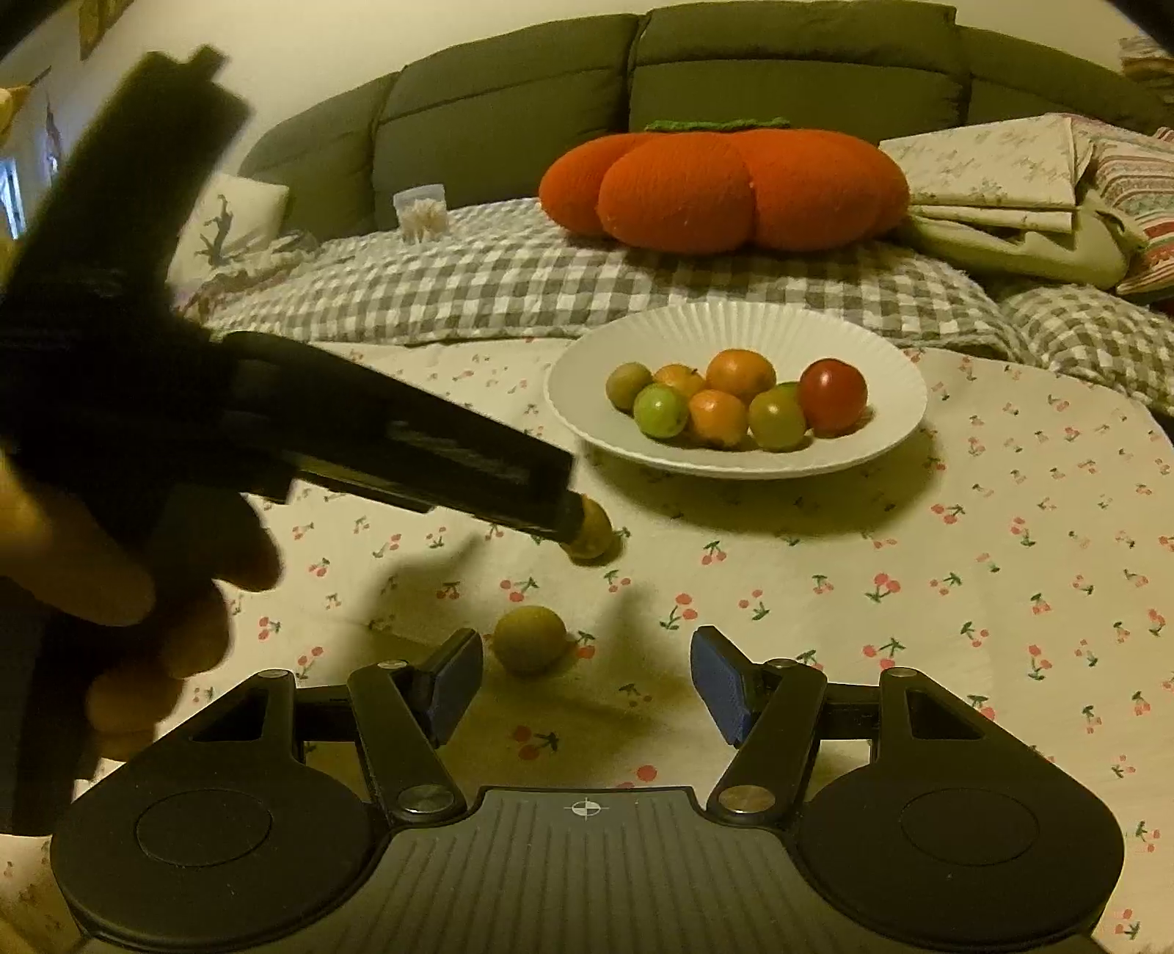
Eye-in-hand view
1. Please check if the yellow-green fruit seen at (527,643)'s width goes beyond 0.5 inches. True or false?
True.
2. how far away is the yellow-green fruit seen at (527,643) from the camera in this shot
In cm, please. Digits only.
19.3
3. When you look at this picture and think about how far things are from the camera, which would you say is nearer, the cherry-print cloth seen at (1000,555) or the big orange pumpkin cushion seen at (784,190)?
cherry-print cloth
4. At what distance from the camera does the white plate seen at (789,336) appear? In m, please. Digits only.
0.343
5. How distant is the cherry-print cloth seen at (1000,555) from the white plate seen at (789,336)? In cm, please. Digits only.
20.6
